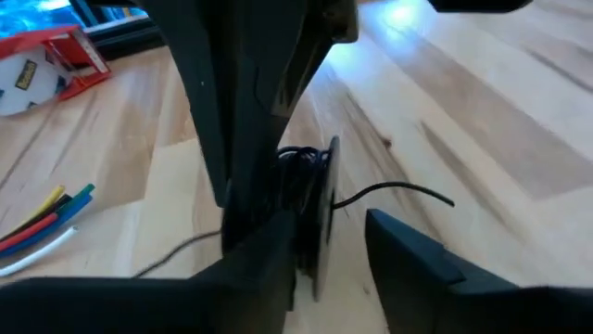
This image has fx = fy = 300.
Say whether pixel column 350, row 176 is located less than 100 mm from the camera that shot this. No.
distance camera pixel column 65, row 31 320 mm.
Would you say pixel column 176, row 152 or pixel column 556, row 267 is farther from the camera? Pixel column 176, row 152.
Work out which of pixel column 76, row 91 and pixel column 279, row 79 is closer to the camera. Pixel column 279, row 79.
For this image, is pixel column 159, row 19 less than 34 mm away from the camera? No.
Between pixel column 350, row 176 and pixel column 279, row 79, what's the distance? 111 mm.
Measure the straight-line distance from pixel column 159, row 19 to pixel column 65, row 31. 335 mm.
